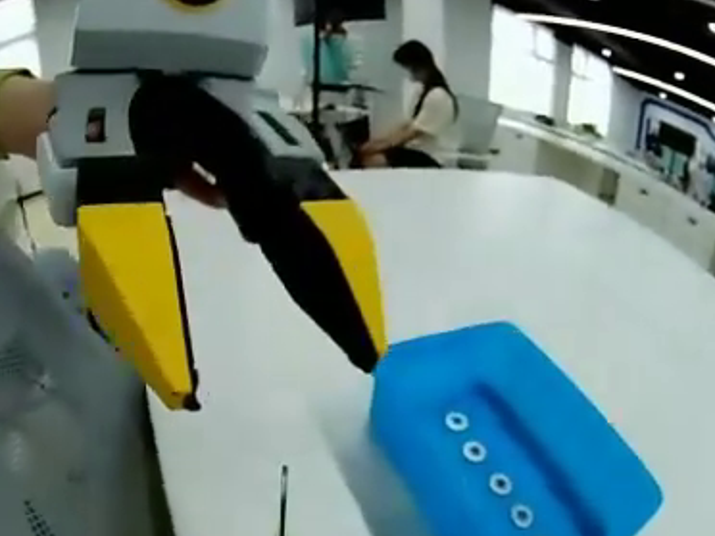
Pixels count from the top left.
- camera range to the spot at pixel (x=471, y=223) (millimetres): 623
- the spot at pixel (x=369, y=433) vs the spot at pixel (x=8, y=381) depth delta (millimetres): 101
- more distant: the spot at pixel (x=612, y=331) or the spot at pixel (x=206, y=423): spot at pixel (x=612, y=331)
